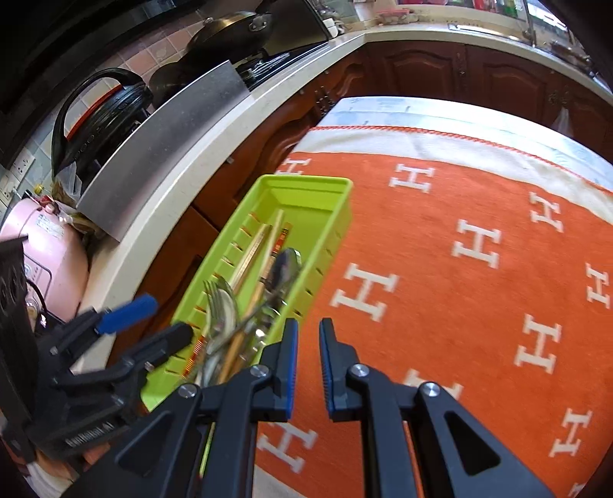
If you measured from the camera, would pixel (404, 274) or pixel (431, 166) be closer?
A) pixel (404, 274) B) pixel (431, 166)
A

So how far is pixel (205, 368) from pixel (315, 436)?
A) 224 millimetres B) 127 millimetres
B

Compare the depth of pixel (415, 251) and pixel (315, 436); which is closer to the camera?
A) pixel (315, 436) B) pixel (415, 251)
A

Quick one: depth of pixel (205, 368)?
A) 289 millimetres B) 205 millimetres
B

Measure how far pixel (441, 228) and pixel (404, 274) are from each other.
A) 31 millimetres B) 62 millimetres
B

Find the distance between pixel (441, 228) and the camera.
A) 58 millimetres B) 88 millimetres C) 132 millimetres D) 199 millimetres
D

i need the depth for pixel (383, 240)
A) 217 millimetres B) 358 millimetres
A

